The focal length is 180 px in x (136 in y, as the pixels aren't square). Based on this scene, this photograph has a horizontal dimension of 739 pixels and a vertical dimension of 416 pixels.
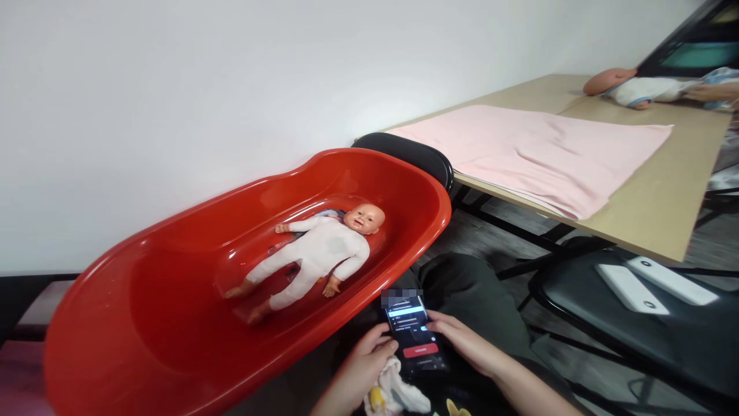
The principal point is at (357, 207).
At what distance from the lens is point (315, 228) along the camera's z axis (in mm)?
540

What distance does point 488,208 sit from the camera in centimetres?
133.5

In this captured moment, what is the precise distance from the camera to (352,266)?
49.5 centimetres

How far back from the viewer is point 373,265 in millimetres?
518

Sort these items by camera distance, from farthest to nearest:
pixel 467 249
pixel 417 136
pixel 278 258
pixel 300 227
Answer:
pixel 467 249, pixel 417 136, pixel 300 227, pixel 278 258

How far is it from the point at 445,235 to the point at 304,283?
946 millimetres

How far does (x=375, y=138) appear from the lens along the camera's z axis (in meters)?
0.587

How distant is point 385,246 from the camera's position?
0.543m

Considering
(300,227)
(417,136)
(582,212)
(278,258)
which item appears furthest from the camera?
(417,136)

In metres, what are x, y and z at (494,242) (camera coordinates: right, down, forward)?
(0.840, 0.286, 1.125)

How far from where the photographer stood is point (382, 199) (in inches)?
21.73

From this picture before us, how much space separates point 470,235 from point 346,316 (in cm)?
112.5

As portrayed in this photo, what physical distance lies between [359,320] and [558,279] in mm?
622

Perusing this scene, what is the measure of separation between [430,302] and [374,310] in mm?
166

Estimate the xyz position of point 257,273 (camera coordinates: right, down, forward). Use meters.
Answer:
(-0.262, 0.229, 0.483)

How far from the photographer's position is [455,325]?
0.326 meters

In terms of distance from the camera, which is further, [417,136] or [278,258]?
[417,136]

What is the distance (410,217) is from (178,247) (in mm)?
605

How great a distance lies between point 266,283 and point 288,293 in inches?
4.20

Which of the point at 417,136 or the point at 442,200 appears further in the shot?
the point at 417,136

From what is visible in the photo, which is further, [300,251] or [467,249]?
[467,249]

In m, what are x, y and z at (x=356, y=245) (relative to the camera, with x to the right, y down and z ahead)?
(-0.001, 0.140, 0.504)

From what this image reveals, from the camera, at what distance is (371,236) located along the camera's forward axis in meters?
0.583
